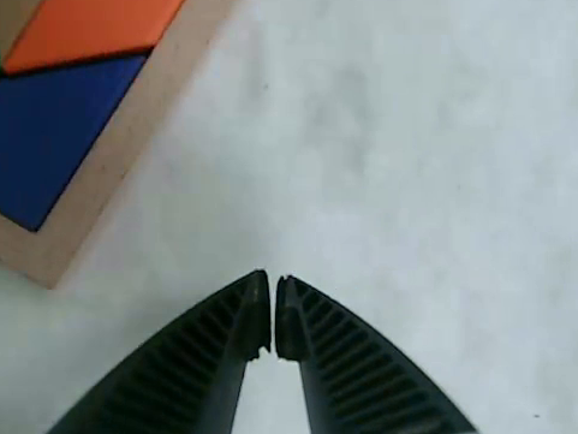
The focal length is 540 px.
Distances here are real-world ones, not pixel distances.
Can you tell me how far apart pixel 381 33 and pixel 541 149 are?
0.220ft

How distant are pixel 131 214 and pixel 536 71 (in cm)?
14.1

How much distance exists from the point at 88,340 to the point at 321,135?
0.316 ft

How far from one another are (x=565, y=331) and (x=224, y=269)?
0.388ft

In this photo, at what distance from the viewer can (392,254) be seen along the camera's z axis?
17.9 centimetres

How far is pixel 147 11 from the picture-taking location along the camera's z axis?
0.513ft

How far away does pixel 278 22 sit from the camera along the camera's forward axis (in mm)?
173

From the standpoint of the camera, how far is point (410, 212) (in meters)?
0.179

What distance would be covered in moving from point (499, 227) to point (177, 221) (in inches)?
4.19

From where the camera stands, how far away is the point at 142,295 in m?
0.168

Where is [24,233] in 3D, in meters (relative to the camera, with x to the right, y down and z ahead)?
(-0.075, 0.005, 0.155)

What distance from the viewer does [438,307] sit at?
181 mm

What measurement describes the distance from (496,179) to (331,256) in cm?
6.2

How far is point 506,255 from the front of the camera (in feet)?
0.604

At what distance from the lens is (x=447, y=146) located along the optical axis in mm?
181

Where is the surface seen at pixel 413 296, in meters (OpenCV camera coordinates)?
(0.041, 0.026, 0.180)

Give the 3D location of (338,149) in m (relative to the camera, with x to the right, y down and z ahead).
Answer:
(0.016, -0.022, 0.176)

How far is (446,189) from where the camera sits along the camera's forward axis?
0.181 metres
